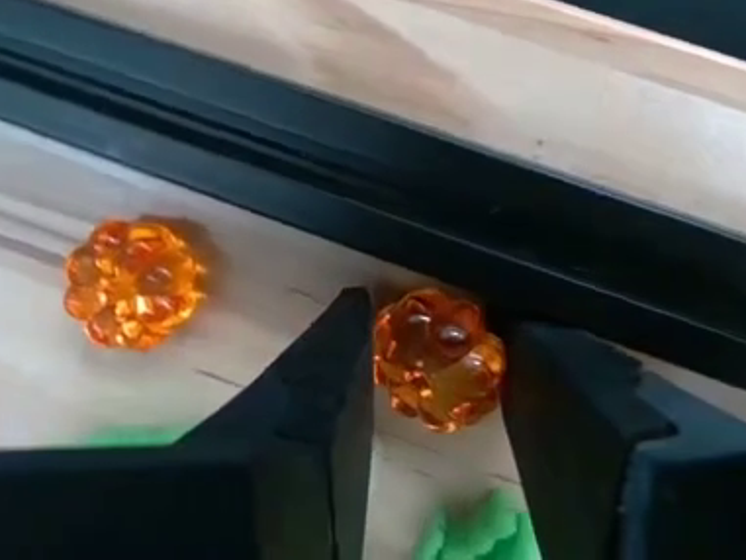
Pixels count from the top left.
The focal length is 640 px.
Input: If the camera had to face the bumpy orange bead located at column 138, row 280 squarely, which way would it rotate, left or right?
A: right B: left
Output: B
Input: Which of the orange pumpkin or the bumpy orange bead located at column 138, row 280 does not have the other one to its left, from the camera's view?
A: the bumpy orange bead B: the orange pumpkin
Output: A
